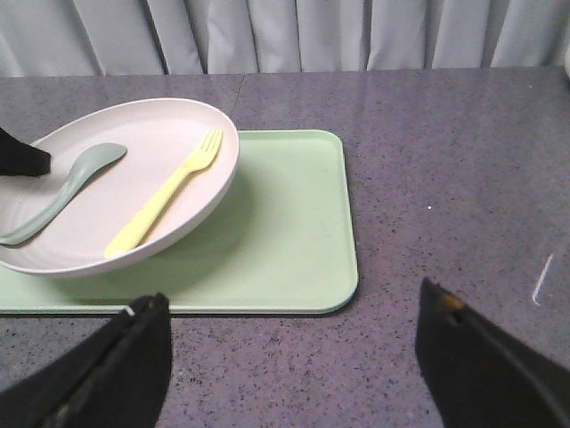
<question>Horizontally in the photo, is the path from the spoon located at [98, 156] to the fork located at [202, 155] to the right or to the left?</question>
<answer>right</answer>
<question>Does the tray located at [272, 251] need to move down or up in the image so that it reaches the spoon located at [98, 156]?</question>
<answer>up</answer>
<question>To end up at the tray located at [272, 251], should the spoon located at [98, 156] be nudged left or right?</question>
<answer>right</answer>
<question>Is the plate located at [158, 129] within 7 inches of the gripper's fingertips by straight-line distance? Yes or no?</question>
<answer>no</answer>
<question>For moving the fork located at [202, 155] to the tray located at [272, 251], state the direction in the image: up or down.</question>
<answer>down</answer>
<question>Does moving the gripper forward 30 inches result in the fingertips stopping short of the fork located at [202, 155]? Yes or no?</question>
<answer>no</answer>
